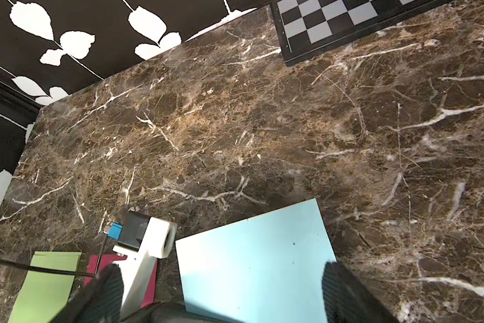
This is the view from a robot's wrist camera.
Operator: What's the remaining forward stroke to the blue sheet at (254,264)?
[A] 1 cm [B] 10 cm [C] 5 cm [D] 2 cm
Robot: [B]
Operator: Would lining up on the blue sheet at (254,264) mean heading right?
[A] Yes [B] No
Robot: [A]
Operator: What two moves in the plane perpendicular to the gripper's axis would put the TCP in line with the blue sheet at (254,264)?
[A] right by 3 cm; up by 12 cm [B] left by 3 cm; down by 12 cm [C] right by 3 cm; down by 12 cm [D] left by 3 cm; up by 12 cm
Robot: [C]
